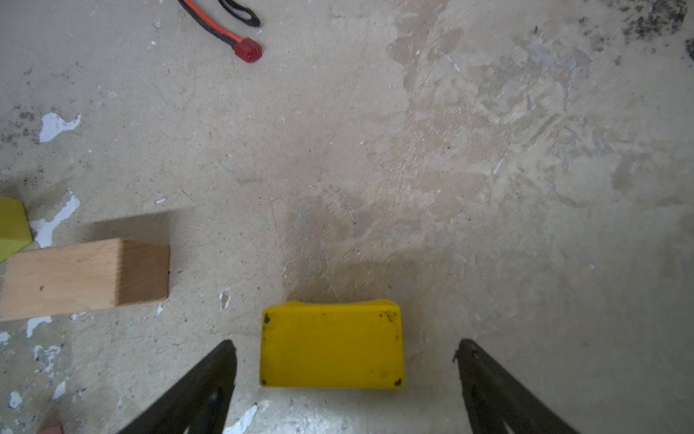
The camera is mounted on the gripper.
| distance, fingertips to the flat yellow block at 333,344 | 0.006 metres. |
